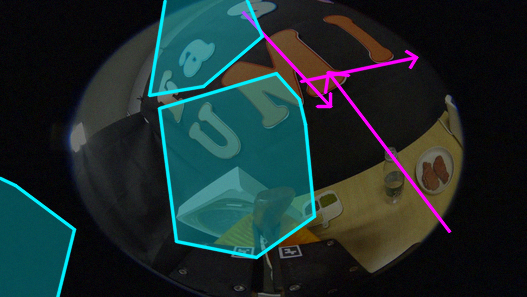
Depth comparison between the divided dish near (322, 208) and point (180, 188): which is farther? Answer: point (180, 188)
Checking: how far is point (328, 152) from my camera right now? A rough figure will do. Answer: 47 cm
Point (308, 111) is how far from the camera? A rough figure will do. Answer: 40 cm
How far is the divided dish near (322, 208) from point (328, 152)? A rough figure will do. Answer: 25 cm
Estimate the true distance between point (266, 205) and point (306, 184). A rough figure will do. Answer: 57 cm
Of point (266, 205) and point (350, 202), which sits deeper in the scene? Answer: point (350, 202)
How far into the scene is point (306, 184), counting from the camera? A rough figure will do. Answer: 60 cm
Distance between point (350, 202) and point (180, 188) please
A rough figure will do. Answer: 94 cm
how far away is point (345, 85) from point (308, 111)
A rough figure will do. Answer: 17 cm
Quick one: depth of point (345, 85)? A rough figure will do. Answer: 31 cm
